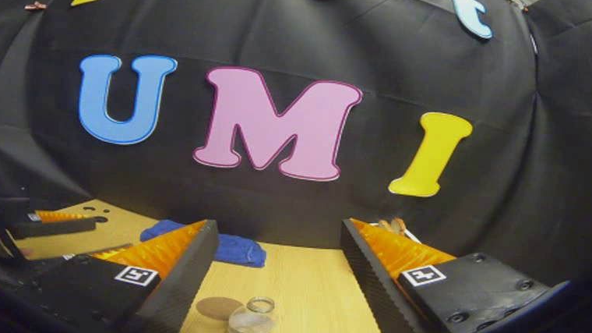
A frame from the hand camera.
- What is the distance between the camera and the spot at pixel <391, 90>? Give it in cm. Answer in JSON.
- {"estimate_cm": 67.8}
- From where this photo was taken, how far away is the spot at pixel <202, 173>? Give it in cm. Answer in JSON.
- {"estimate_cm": 73.9}
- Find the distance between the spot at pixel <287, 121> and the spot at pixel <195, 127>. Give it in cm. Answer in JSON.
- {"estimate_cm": 27.0}
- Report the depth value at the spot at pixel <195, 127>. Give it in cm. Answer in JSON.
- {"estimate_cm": 69.4}
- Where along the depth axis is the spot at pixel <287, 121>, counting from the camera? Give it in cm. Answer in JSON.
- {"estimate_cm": 69.1}
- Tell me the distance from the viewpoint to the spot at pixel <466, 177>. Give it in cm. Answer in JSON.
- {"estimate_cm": 79.1}
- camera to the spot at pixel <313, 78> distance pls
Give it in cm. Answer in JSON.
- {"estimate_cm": 65.5}
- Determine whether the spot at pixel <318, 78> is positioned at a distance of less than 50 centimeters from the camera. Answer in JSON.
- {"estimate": false}
